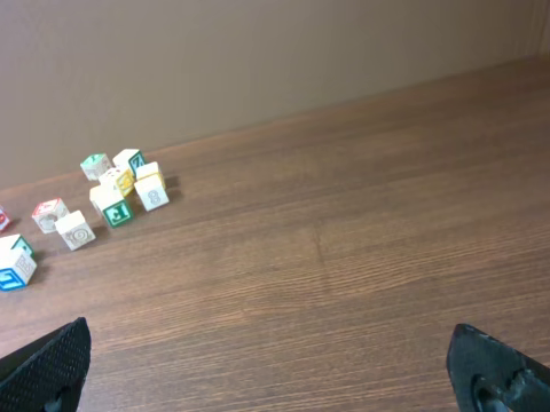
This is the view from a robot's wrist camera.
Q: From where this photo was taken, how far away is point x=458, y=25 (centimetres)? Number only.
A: 57.4
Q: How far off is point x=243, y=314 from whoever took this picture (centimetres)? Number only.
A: 30.7
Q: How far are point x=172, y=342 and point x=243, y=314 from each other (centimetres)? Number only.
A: 6.1
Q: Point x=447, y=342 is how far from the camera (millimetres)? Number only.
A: 253
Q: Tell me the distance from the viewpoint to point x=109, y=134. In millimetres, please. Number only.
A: 592
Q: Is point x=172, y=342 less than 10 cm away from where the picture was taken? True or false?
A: false
